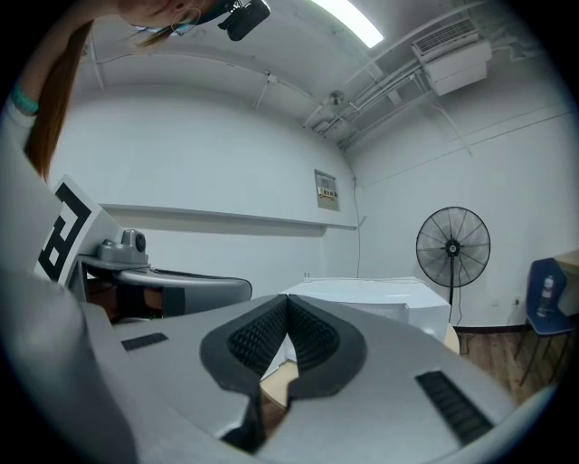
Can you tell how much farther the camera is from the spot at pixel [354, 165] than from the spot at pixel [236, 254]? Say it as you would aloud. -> Ninety-three centimetres
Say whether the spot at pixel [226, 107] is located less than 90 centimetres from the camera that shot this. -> Nope
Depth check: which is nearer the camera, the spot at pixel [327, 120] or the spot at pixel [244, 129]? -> The spot at pixel [244, 129]
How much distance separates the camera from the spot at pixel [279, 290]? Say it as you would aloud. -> One hundred thirty-three centimetres
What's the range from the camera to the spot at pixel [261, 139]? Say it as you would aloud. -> One hundred thirty-six centimetres
